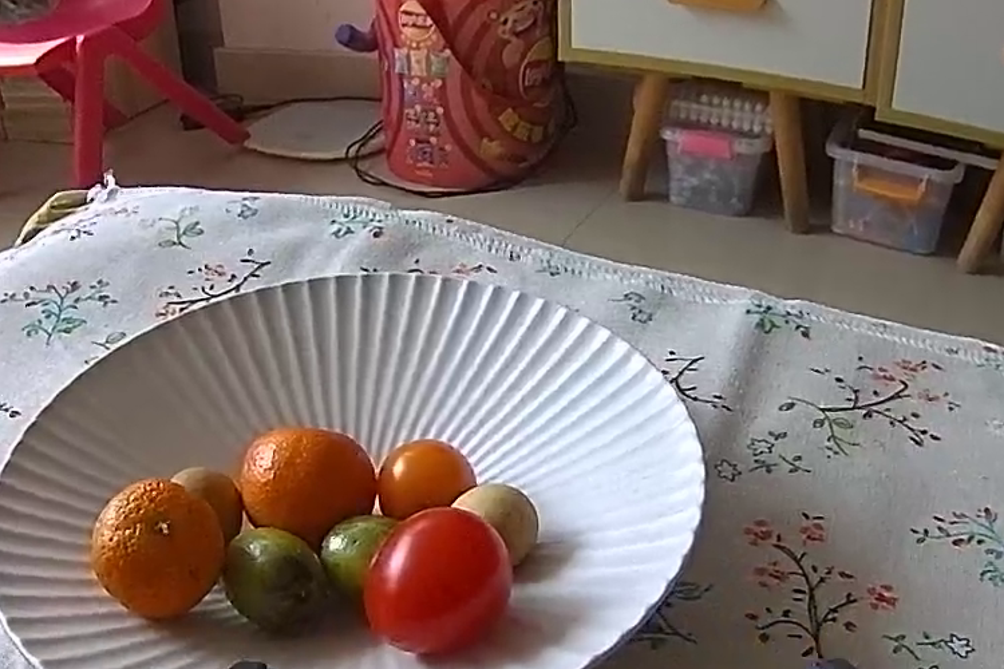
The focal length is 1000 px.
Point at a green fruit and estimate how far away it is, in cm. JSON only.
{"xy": [269, 570], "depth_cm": 25.4}
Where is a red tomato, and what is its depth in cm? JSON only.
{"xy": [441, 576], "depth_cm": 23.5}
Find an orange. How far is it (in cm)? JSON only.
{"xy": [158, 539], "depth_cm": 24.0}
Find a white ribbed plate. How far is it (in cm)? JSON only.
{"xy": [552, 407], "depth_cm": 32.2}
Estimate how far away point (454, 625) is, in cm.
23.4
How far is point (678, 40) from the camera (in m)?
1.086
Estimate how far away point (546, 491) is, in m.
0.299
